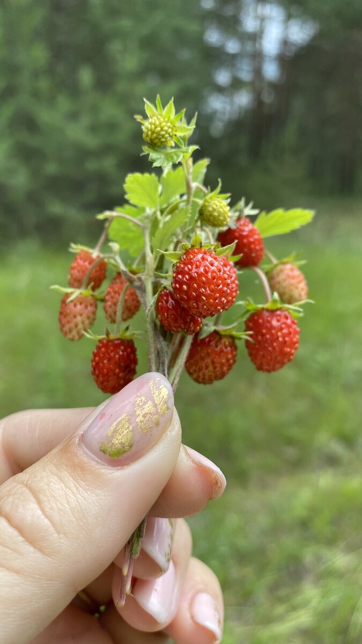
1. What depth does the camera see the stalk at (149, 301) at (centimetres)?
I'd say 11.7 cm.
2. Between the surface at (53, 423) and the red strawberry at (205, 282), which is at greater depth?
Probably the surface at (53, 423).
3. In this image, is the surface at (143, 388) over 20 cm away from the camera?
no
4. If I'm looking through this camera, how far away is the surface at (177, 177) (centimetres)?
The depth is 12.9 cm.
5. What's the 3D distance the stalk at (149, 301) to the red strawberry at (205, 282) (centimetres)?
My estimate is 1.3 cm.
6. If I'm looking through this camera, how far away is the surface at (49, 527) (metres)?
The depth is 0.112 m.
